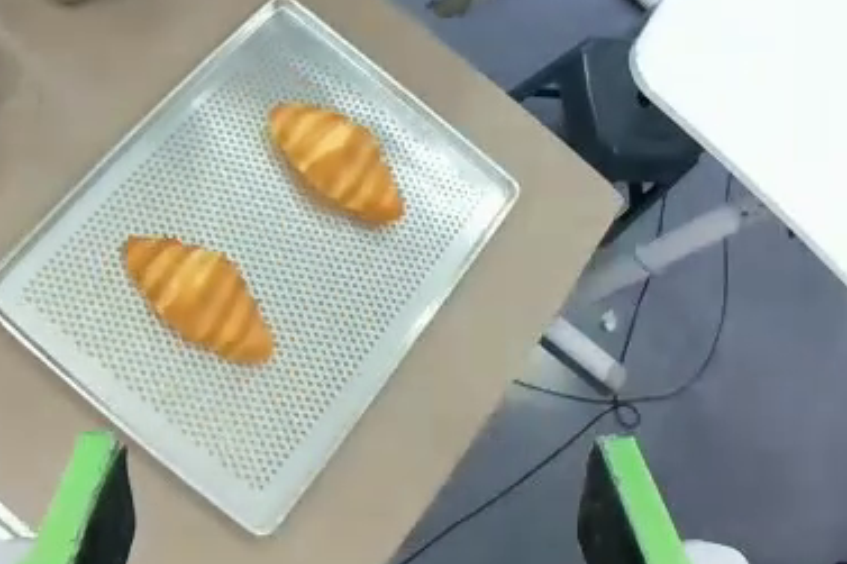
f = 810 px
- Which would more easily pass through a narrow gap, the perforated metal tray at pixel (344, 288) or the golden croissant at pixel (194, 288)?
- The golden croissant
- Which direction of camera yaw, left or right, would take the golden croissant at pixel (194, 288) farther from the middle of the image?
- Right
